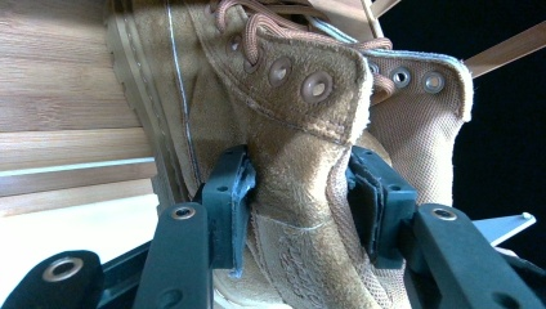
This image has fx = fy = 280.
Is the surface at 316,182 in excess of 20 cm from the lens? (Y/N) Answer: N.
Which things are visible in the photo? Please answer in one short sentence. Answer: The photo shows a tan lace-up shoe or boot, its brown laces, the dark gripper fingers and a wooden slatted surface.
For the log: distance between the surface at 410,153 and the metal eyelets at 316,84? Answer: Around 9.3 cm, point to point.
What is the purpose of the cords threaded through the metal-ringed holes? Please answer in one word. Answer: Fastening
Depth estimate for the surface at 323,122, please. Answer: It's 7.3 cm away.
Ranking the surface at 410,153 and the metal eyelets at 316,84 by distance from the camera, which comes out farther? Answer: the surface at 410,153
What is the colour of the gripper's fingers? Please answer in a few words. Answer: Dark blue-grey or black.
